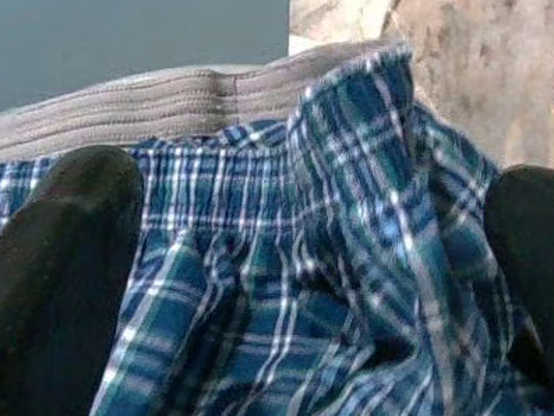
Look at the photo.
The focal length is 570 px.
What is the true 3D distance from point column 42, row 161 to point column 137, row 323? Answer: My estimate is 8 centimetres.
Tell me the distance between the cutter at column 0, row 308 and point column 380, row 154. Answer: The camera can't see the cutter from here.
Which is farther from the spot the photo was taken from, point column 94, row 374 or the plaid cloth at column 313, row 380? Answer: The plaid cloth at column 313, row 380, it's more distant.
